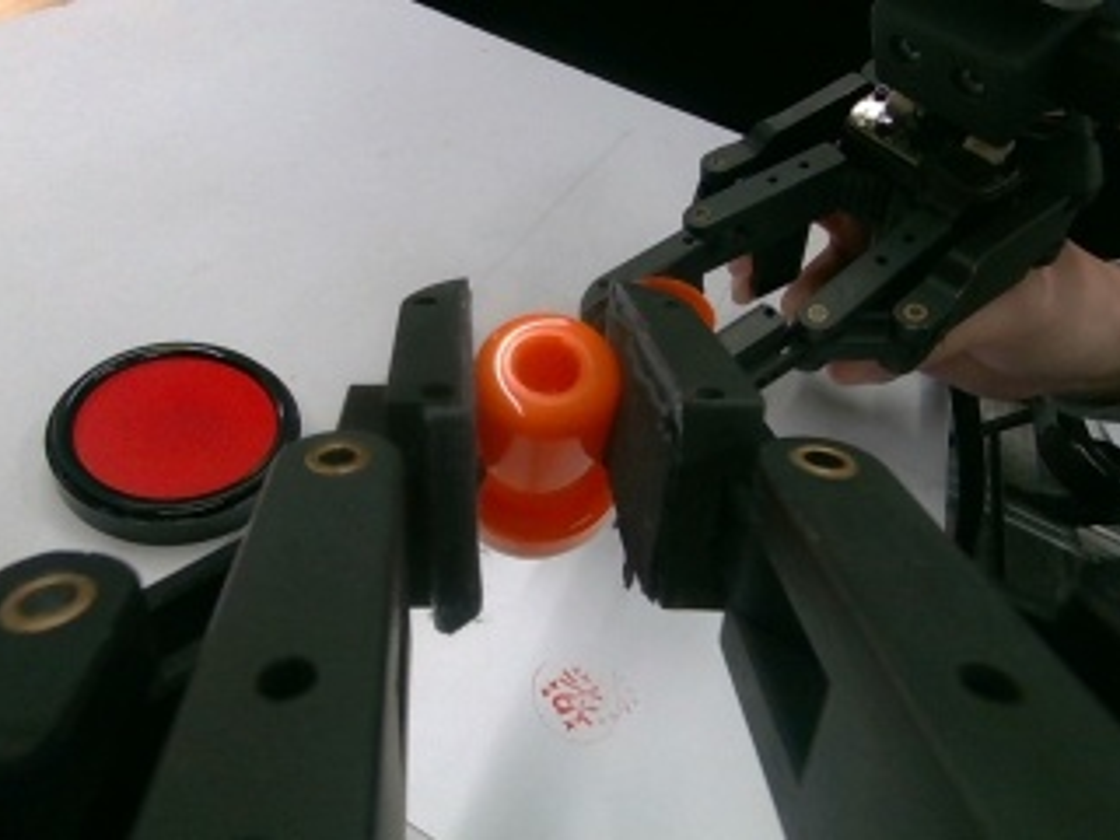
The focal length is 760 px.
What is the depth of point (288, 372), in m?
0.258
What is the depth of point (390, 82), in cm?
43.0
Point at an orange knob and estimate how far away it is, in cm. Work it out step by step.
Location: (544, 358)
Endpoints: (547, 316), (547, 554)
Apparent size = 554 - 316 = 238 px
Physical size ≈ 3.3 cm
Distance = focal length × physical size / apparent size = 760 × 3.3 / 238 = 10.5 cm
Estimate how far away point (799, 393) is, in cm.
31.2
